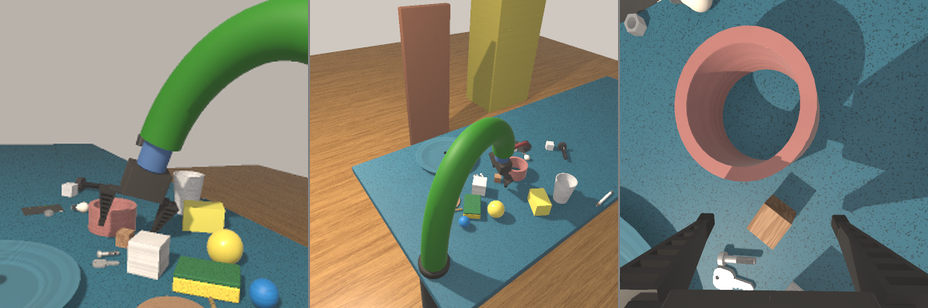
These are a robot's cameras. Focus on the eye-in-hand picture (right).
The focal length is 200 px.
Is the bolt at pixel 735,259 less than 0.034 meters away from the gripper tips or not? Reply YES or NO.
NO.

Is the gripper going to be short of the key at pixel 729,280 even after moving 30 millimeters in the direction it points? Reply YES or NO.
NO.

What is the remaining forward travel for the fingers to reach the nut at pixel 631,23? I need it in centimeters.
9.0 centimeters.

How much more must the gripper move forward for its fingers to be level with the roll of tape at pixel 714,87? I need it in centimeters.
3.4 centimeters.

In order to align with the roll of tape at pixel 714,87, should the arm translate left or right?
Left.

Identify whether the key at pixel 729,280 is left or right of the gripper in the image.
Left.

